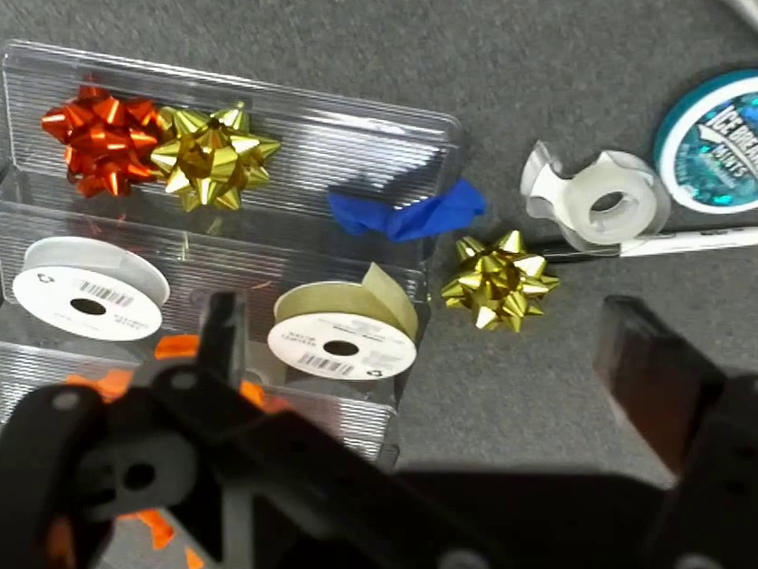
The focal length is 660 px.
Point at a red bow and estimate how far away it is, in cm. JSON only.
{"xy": [101, 140], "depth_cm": 35.7}
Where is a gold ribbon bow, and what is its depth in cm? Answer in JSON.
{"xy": [501, 280], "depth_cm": 39.5}
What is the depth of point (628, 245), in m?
0.38
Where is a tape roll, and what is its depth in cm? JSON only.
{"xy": [589, 190], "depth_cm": 36.3}
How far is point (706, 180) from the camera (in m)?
0.35
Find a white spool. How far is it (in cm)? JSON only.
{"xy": [87, 285], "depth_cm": 35.1}
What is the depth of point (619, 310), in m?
0.15
